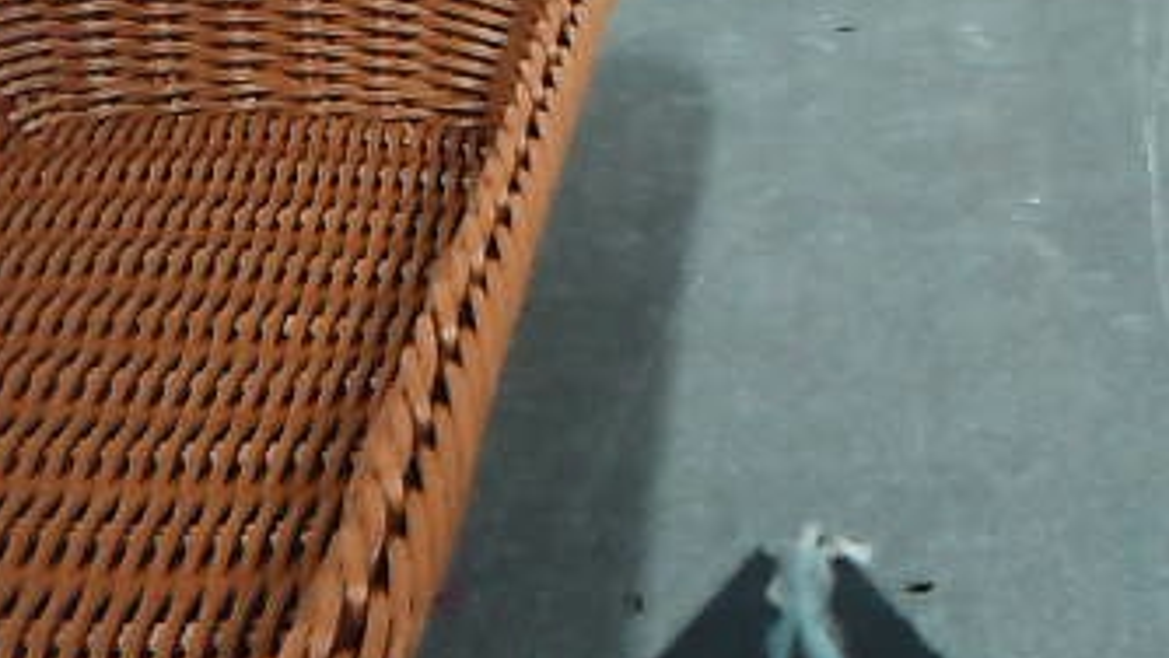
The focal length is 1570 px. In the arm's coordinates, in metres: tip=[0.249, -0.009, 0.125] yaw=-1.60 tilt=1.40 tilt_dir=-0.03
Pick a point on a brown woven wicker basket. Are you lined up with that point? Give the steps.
Brown woven wicker basket: pixel (113, 211)
Going straight down, the gripper lands: below the picture
Gap right in the picture ~ -0.166 m
Gap up in the picture ~ 0.237 m
Picture right, in the arm's axes = (cos(yaw), sin(yaw)) = (cos(-1.60), sin(-1.60)) = (-0.029, -1.000)
Picture up, in the arm's axes = (-sin(yaw), cos(yaw)) = (1.000, -0.029)
Move = gap right * picture right + gap up * picture up = -0.166 * (-0.029, -1.000) + 0.237 * (1.000, -0.029) = (0.242, 0.159) m
Goal = tip + move = (0.249, -0.009) + (0.242, 0.159) = (0.491, 0.150) m
Distance to move = sqrt(0.242**2 + 0.159**2) = 0.290 m
Lined up (within 0.02 m)? 0.290 >= 0.02, so no
